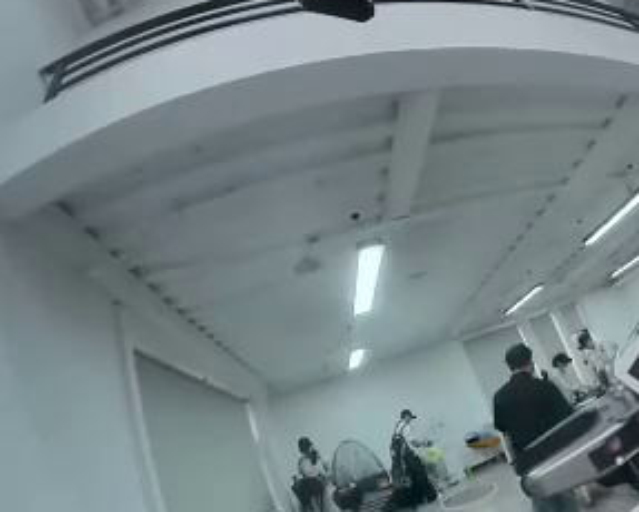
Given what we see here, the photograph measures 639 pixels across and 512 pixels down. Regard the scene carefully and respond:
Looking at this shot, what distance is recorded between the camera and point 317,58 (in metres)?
1.293

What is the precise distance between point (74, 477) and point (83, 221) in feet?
4.762

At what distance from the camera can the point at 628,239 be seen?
3.465 metres

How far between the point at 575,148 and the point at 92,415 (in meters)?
4.009

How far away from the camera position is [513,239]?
3.449 meters

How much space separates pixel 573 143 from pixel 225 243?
300.3 cm

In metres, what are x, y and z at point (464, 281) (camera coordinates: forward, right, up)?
(3.734, 1.689, -0.252)

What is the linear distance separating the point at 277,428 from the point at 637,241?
5399mm

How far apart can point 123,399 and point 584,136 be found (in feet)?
13.121

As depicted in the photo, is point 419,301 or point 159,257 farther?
point 419,301

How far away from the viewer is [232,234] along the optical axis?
2.504m

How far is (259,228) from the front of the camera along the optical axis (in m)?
2.534

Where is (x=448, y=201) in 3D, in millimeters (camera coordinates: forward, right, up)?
(2834, 1097, 504)

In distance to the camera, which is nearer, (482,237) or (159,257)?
(159,257)

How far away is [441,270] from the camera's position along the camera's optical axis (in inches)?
139.98

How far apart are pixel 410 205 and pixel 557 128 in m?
1.343

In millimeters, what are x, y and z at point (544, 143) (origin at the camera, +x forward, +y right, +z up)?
(2442, 1778, 1007)

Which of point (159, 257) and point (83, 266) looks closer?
point (83, 266)

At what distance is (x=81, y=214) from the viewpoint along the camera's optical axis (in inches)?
73.73

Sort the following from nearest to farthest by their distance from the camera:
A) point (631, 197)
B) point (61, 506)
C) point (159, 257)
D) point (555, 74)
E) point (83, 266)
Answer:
point (61, 506) → point (555, 74) → point (83, 266) → point (159, 257) → point (631, 197)

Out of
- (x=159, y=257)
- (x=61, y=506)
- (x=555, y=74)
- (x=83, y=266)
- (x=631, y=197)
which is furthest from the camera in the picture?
(x=631, y=197)

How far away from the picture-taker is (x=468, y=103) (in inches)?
78.58

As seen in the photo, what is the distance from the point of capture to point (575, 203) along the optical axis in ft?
10.216
